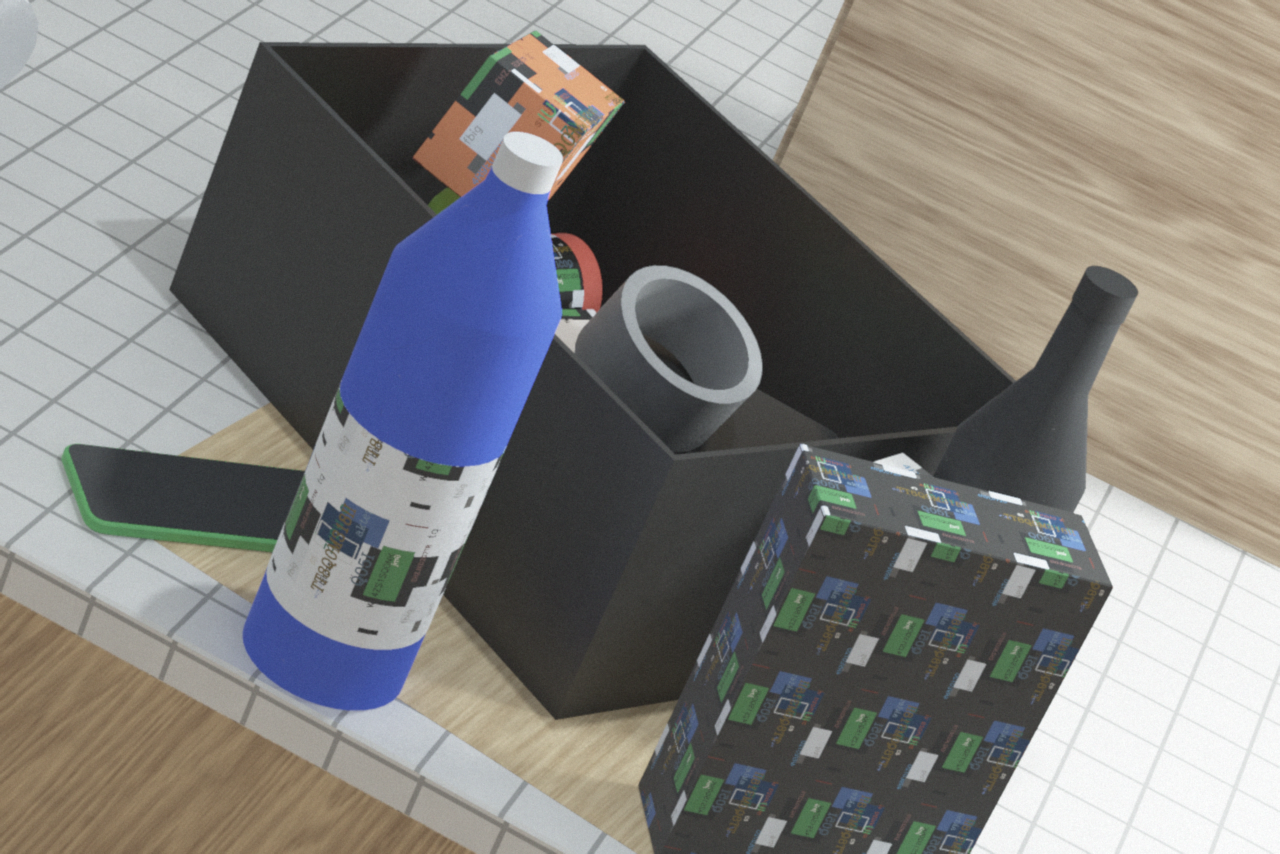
Query: Tell me the distance from the viewpoint to the bottle at (412, 440). (in centimeters) Just the number.
Result: 176
Query: Say how far the box at (518, 102) is from pixel (617, 259). (in centimeters) Just the number.
Result: 28
Query: Tell me the depth offset from the box at (518, 102) to pixel (1211, 514). (in centimeters) Just the number.
Result: 36
Query: distance from the bottle at (412, 440) to pixel (899, 267)? (in centimeters) Just the number.
Result: 67
Query: What distance separates pixel (452, 345) from the camera? (in centimeters) Just the number.
Result: 173
Query: From where the camera sits, does pixel (535, 774) lie nearer than pixel (617, 259)? (Y/N)
Result: Y
Query: Could you estimate how far pixel (1026, 43) is from the camera? (in centimeters) Just the number.
Result: 227
Query: What's the distance to pixel (1111, 384) from the camera position? (in centimeters) Just the number.
Result: 235
